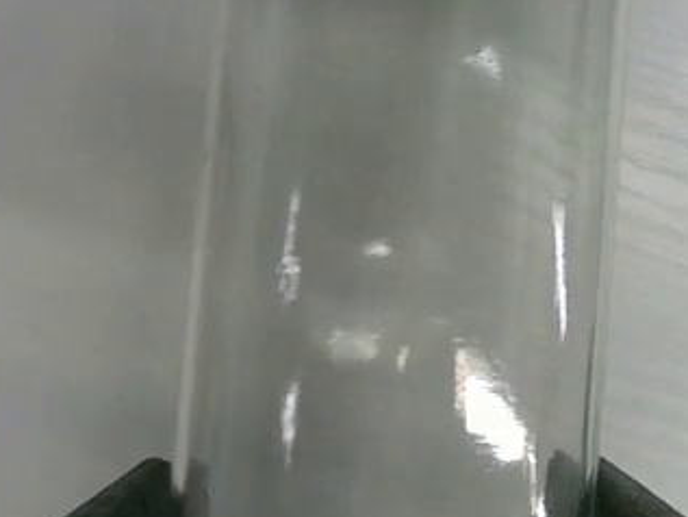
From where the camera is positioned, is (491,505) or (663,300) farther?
(663,300)

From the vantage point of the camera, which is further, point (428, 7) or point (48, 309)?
point (48, 309)

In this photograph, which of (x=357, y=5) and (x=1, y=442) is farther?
(x=1, y=442)

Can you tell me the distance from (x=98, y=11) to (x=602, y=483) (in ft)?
0.46

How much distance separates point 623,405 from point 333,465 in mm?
63

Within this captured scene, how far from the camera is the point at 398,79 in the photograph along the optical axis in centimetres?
17.1

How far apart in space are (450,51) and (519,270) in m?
0.04

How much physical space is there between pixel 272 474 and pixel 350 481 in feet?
0.04

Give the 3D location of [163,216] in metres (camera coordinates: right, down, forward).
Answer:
(-0.037, -0.008, 0.199)

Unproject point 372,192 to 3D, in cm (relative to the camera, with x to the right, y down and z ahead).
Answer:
(0.5, -1.1, 16.8)

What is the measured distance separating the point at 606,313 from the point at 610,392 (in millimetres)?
16

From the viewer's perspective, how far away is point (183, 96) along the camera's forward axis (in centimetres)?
19.9

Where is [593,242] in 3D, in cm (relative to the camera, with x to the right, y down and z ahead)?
(4.9, -0.3, 18.1)

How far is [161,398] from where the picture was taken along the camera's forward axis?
19.7 centimetres

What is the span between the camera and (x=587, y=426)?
181 mm

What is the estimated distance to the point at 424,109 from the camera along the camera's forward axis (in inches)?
6.67

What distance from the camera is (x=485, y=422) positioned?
0.537 ft

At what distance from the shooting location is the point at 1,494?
20.1cm

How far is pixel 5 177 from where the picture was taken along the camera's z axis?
204 mm

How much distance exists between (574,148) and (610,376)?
46 millimetres

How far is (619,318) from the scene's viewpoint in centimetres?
18.6
